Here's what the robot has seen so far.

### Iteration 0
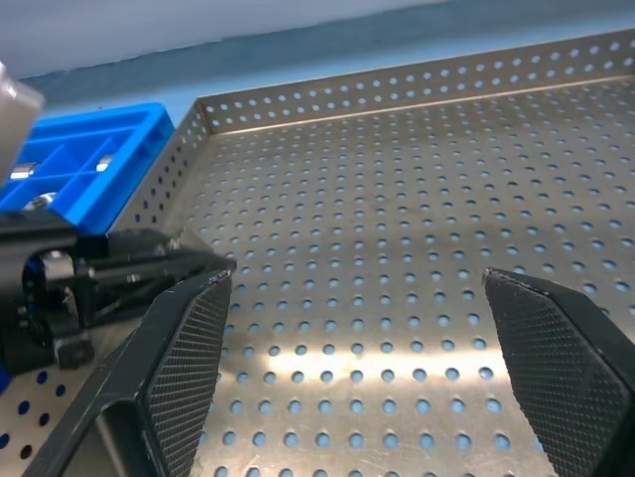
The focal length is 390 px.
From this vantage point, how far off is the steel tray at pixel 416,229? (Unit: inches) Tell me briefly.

About 10.9 inches.

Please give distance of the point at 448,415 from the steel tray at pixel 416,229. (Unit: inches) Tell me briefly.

They're about 5.1 inches apart.

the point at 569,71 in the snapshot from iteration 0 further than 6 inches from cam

Yes


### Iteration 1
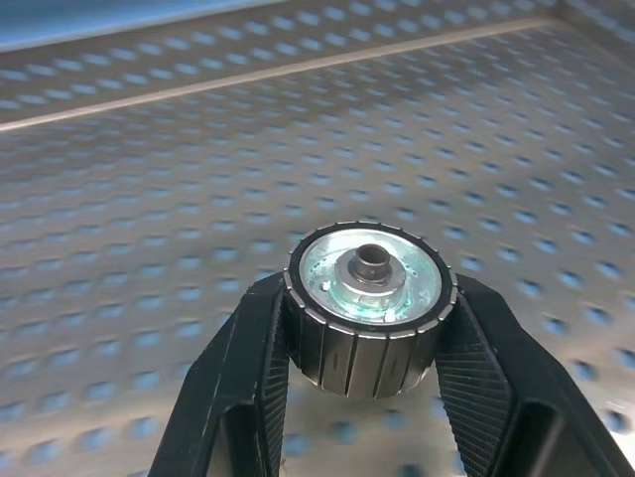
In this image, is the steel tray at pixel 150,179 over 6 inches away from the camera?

Yes

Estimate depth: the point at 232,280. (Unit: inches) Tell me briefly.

Estimated at 6.7 inches.

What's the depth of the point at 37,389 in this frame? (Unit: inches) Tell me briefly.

Maybe 5.8 inches.

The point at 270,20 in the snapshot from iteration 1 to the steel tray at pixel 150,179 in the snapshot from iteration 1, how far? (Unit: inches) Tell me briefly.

Roughly 5.4 inches in a straight line.

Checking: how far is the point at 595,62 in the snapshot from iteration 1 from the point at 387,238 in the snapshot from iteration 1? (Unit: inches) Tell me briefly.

It's about 9.3 inches.

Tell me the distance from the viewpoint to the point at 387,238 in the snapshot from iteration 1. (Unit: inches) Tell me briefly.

It's 3.8 inches away.

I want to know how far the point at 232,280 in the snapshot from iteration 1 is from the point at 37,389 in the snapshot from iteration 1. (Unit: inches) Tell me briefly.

Best guess: 3.3 inches.

